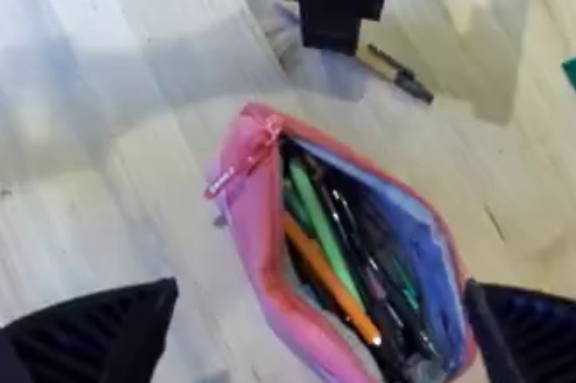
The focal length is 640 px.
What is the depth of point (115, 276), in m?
0.446
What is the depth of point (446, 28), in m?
0.523
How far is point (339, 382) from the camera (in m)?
0.425
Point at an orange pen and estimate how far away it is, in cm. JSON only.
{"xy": [309, 252], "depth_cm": 42.2}
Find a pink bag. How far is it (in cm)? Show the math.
Pixel: (243, 176)
Edges: (223, 148), (461, 372)
Size in pixels = √((461 − 223)² + (372 − 148)²) = 327 px
Physical size ≈ 21.3 cm
Distance from the camera = focal length × physical size / size in pixels = 640 × 21.3 / 327 = 41.7 cm
